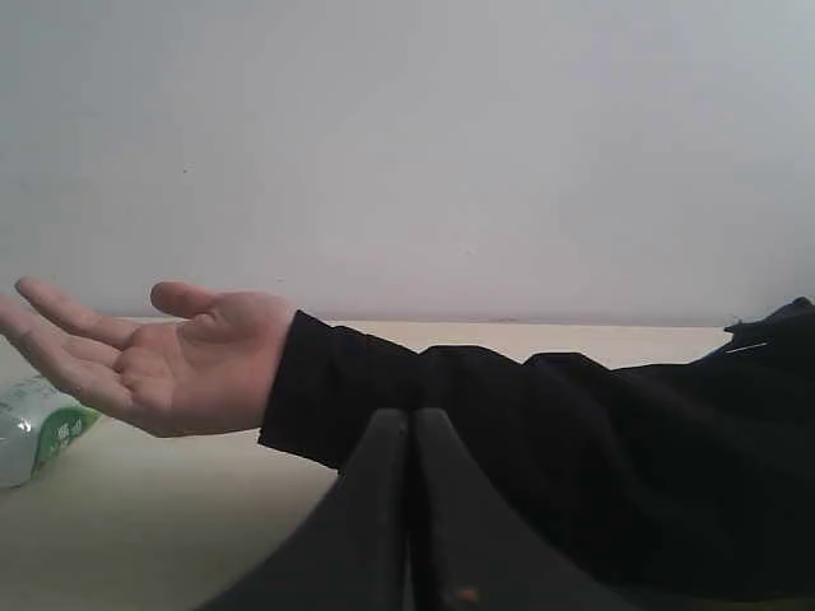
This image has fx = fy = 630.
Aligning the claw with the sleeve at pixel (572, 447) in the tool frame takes 0.081 m to the right and 0.109 m down.
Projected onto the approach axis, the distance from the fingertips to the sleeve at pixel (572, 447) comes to 0.156 m.
